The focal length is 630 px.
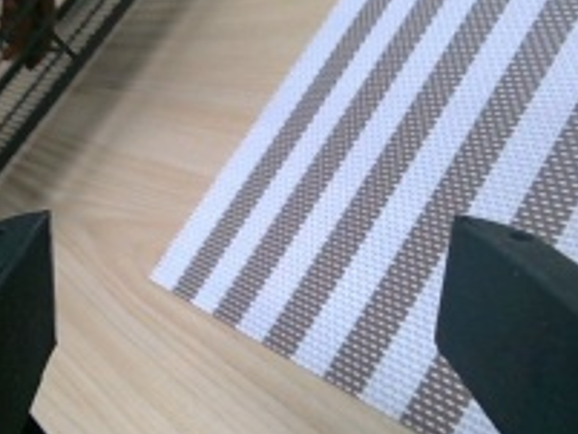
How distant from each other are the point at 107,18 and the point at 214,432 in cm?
20.7

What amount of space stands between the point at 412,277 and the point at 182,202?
3.89 inches

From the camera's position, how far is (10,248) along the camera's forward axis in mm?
82

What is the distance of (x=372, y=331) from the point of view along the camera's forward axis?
0.16 metres

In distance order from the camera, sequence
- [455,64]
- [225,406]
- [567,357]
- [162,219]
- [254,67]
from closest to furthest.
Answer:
[567,357], [225,406], [455,64], [162,219], [254,67]

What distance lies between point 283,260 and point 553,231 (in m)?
0.07

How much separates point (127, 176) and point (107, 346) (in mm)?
82

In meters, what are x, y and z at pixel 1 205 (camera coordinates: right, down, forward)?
(-0.153, -0.006, 0.315)

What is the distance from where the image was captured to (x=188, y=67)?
285mm

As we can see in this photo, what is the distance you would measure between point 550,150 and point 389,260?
0.150 feet

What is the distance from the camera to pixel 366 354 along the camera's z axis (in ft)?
0.51

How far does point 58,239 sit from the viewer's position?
10.31 inches

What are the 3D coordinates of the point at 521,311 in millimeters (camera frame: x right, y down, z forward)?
(29, 12, 84)

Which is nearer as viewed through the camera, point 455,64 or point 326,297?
point 326,297

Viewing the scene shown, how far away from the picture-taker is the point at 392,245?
16.9cm

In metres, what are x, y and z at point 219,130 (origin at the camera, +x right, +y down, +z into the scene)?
(-0.027, -0.034, 0.242)

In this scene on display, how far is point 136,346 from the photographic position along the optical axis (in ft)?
0.65

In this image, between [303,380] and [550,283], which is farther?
[303,380]

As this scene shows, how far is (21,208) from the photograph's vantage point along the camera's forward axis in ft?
0.99

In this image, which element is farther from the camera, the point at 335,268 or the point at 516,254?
the point at 335,268

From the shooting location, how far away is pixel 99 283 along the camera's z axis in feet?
0.75

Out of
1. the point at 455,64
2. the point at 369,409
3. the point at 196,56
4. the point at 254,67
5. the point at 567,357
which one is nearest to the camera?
the point at 567,357

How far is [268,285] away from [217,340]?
2.2 centimetres
